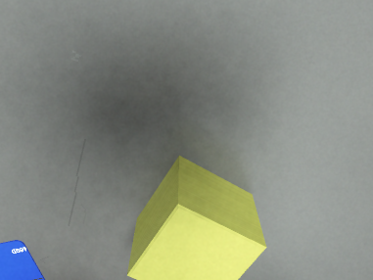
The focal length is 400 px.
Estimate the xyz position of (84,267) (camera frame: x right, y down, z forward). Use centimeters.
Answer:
(-4.7, 5.9, 18.3)

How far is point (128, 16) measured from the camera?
0.14 m

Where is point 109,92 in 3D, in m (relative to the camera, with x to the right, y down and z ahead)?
(-0.028, -0.017, 0.148)

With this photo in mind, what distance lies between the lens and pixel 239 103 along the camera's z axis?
5.91 inches

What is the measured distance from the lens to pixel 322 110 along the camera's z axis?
0.496 ft

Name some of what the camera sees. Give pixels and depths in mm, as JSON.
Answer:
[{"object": "block", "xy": [196, 235], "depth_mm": 132}]

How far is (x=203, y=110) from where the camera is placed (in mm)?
151

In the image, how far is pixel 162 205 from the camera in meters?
0.14

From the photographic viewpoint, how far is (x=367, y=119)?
15.3cm

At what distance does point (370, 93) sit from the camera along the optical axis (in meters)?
0.15

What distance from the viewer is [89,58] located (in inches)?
5.64
